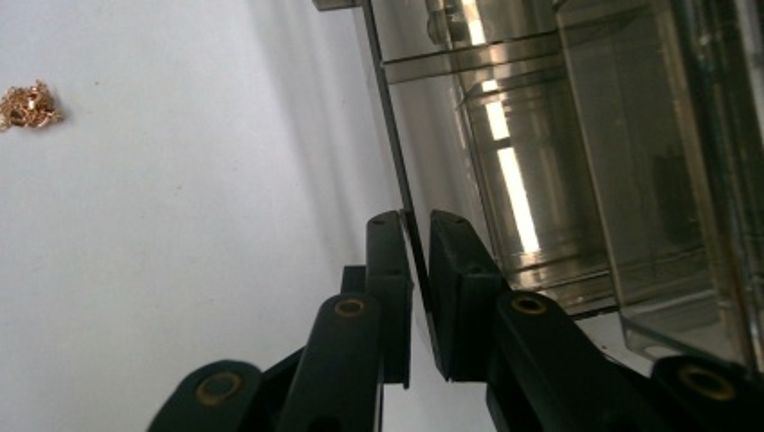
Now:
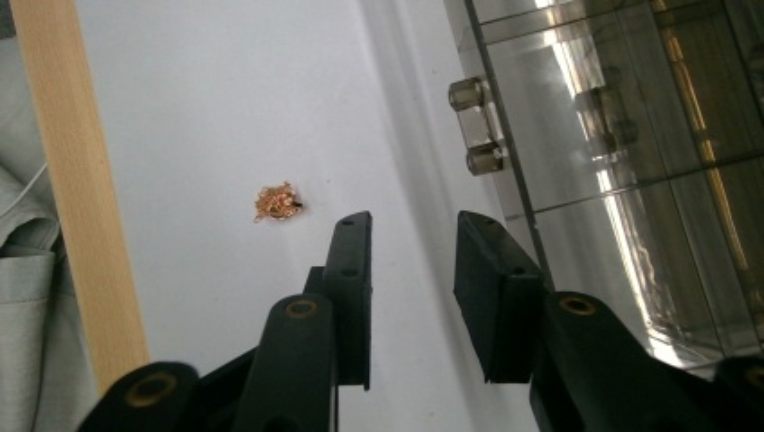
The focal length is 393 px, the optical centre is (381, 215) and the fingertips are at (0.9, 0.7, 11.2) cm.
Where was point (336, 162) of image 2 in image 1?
[106, 60]
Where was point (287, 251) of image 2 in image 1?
[47, 170]
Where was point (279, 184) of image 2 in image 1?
[30, 84]
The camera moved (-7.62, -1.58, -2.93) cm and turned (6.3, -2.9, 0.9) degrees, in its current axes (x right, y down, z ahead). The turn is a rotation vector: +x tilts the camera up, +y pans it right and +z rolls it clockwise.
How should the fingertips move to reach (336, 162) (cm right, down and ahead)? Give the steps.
Same point in image 1: (106, 60)
Lens distortion: small
Without the rotation = (106, 60) rotated by (-6.3, 2.9, -0.9) degrees = (142, 116)
Disparity in x = 142 - 336 = -194 px
Pixels from centre = 142 - 381 = -239 px
Depth = (focal length * move right - pixels from centre * move ahead) / disparity = (393 * (-7.62) - (-239) * (-2.93)) / (-194) = (-2994.66 - 700.27) / (-194) = -3694.93 / (-194) = 19.0 cm
Right of the camera = (x - centre x) * depth / focal length = (336 - 381) * 19.0 / 393 = -2.2 cm
Down from the camera = (y - centre y) * depth / focal length = (162 - 215) * 19.0 / 393 = -2.6 cm
Offset = (right, down, depth) - fingertips = (-2.2, -2.6, 19.0) - (0.9, 0.7, 11.2) = (-3.1, -3.3, 7.8) cm
Between the fingers? no
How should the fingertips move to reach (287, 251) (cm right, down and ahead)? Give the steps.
Same point in image 1: (47, 170)
Lens distortion: small
Without the rotation = (47, 170) rotated by (-6.3, 2.9, -0.9) degrees = (81, 219)
Disparity in x = 81 - 287 = -206 px
Pixels from centre = 81 - 381 = -300 px
Depth = (focal length * move right - pixels from centre * move ahead) / disparity = (393 * (-7.62) - (-300) * (-2.93)) / (-206) = (-2994.66 - 879) / (-206) = -3873.66 / (-206) = 18.8 cm
Right of the camera = (x - centre x) * depth / focal length = (287 - 381) * 18.8 / 393 = -4.5 cm
Down from the camera = (y - centre y) * depth / focal length = (251 - 215) * 18.8 / 393 = 1.7 cm
Offset = (right, down, depth) - fingertips = (-4.5, 1.7, 18.8) - (0.9, 0.7, 11.2) = (-5.4, 1.0, 7.6) cm
Between the fingers? no
